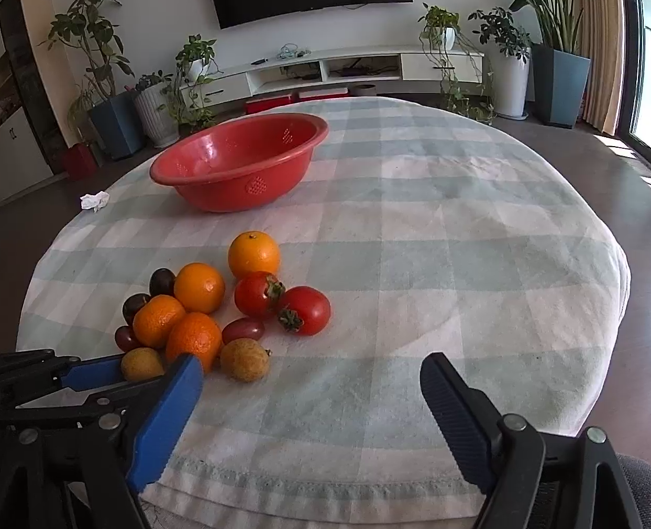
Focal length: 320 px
1. Say which is nearer to the lens: the point at (195,41) or the point at (365,197).
The point at (365,197).
2. How do the point at (166,400) and the point at (340,183) compare, which is closer to the camera?
The point at (166,400).
3. Guess how far the point at (130,85) is from the lens.
195.2 centimeters.
4. Which is further off, the point at (506,373) or the point at (318,60)?
The point at (318,60).
5. Please determine how far apart the point at (506,373) and the point at (195,41) are.
248.4 centimeters.
